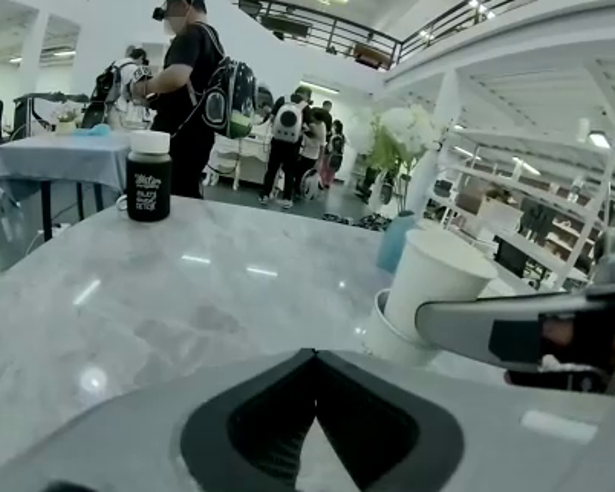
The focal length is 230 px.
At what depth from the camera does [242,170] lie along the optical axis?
10.219 feet

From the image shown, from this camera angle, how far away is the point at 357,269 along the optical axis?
1.390ft

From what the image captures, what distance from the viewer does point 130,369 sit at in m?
0.160

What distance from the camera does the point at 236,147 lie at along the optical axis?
291.9 centimetres

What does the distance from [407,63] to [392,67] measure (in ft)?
2.008

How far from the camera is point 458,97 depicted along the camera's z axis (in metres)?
2.252

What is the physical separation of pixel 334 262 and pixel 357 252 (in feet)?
0.274

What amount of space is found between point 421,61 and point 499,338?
4257 mm

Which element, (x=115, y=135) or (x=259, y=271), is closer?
(x=259, y=271)

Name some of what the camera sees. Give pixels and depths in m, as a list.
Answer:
- held cup [442, 289]: 0.129 m
- white lid [150, 141]: 0.333 m

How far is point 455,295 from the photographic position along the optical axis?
0.414ft

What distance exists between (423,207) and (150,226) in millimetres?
3091

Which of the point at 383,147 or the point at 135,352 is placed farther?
the point at 383,147

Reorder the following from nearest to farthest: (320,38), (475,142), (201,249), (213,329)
(213,329), (201,249), (475,142), (320,38)

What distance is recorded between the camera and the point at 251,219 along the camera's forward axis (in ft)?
1.681

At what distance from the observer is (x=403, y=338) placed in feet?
0.504

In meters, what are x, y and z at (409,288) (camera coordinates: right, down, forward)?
(0.068, 0.029, 0.146)

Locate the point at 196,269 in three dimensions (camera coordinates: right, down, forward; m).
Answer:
(-0.156, 0.034, 0.309)
